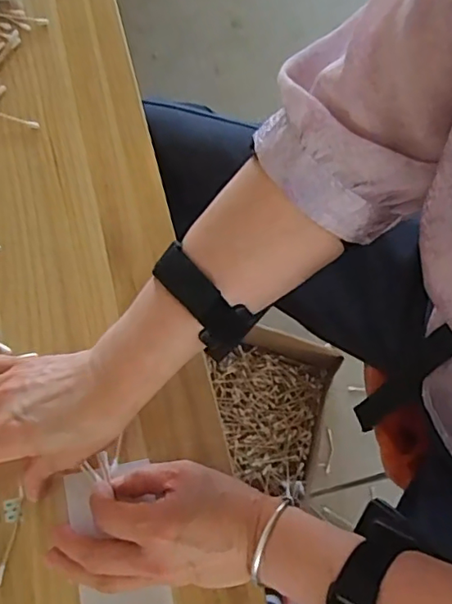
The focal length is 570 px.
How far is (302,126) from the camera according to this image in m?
0.310

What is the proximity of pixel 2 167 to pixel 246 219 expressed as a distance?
0.886 ft

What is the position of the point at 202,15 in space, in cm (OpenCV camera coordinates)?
(-5.2, -59.4, 120.9)

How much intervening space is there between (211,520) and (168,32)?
3.550 ft

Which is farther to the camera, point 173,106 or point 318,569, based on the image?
point 173,106

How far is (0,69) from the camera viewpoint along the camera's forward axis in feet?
1.736

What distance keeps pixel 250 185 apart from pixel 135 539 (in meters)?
0.224

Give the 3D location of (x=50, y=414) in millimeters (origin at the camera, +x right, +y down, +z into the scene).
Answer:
(-109, 69, 344)

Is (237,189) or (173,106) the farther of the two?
(173,106)

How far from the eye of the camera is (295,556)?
0.338m

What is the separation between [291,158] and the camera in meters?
0.319

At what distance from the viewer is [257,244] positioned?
1.096 ft

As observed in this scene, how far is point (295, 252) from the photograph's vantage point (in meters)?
0.338

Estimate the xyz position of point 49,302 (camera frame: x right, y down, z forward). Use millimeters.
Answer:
(-144, 1, 455)

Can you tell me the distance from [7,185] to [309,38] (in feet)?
3.022

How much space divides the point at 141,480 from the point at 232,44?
41.10 inches

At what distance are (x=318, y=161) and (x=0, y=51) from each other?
382mm

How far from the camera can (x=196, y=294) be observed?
0.335 meters

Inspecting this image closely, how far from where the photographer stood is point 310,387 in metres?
0.938

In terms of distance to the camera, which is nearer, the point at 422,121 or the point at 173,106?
the point at 422,121

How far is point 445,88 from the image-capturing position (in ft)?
0.892

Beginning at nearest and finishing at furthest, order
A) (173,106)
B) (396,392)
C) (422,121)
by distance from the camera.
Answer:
(422,121) < (396,392) < (173,106)

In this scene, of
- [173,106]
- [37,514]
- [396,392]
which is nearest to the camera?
[37,514]
